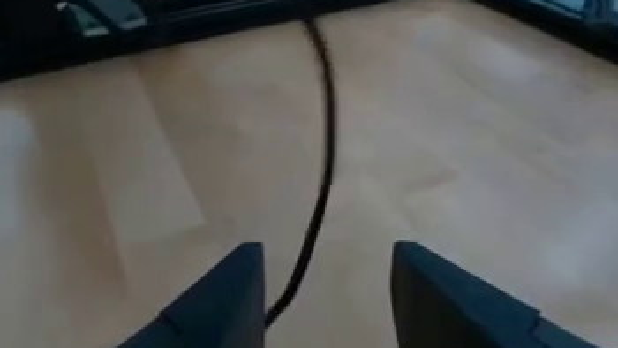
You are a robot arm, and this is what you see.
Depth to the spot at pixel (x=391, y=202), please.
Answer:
28.2 cm.
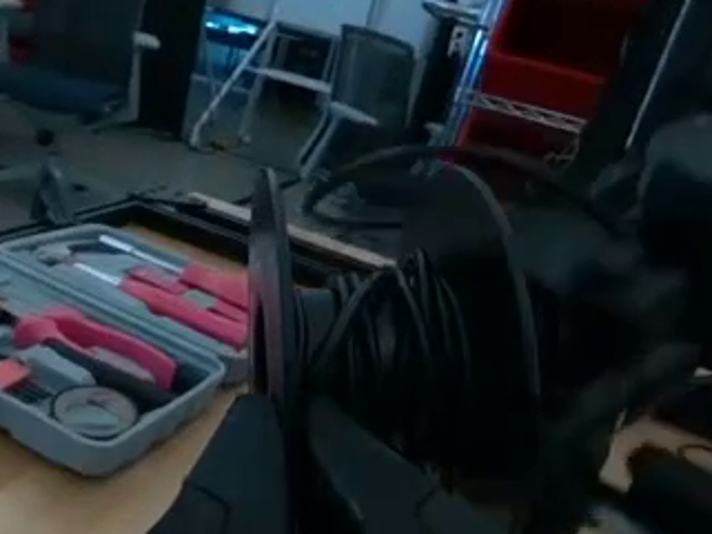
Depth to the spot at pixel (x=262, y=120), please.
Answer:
474.5 cm.
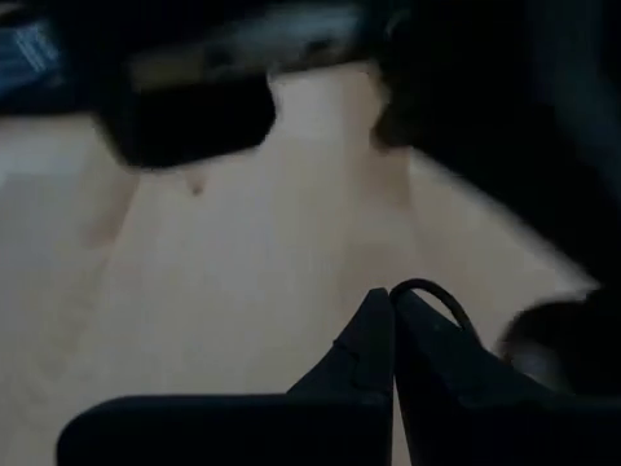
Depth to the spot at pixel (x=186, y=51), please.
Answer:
6.8 cm.
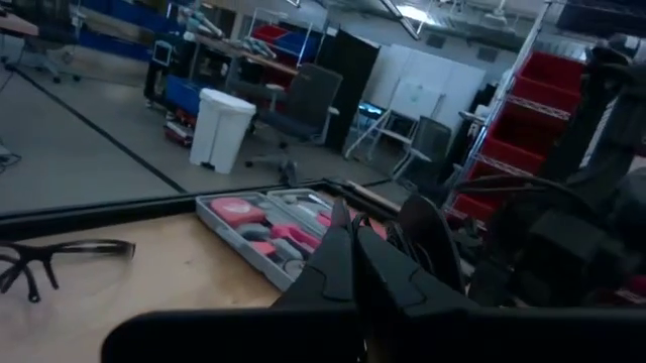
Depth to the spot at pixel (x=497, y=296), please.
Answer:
28.7 cm.
